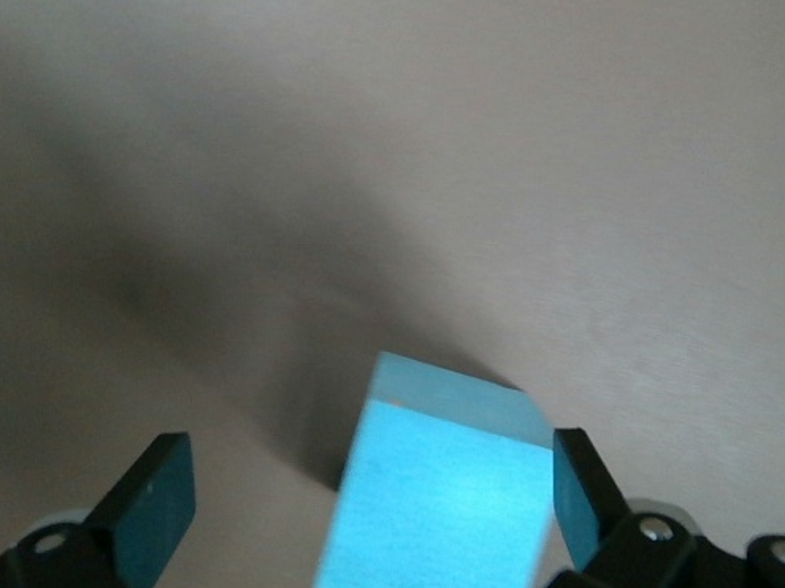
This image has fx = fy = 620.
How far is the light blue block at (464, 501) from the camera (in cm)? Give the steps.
Real span ≈ 6.0 cm
Opposite edges: (347, 471), (549, 524)
Span in pixels = √((549 − 347)² + (524 − 471)²) = 209 px
Depth = focal length × real span / span in pixels = 620 × 6.0 / 209 = 17.8 cm
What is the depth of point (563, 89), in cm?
23.5
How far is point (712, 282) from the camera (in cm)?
23.3
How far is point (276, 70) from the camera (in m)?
0.237
